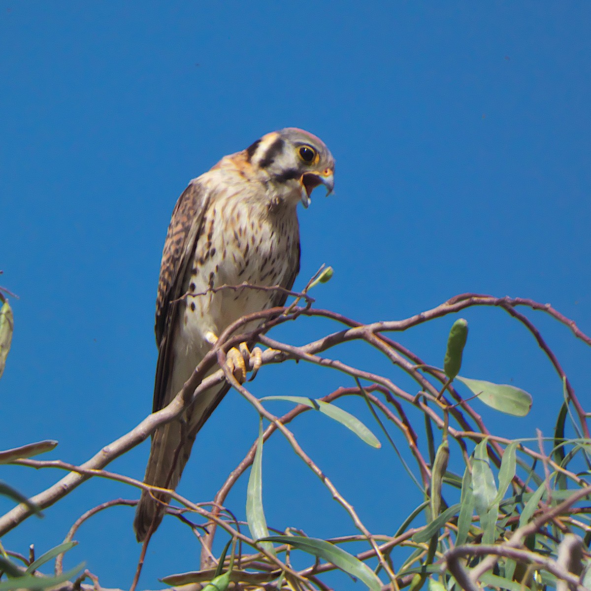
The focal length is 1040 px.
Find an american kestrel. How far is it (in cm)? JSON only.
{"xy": [213, 257], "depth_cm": 52.7}
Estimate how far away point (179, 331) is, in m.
0.55
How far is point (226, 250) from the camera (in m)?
0.53
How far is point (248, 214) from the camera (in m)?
0.53
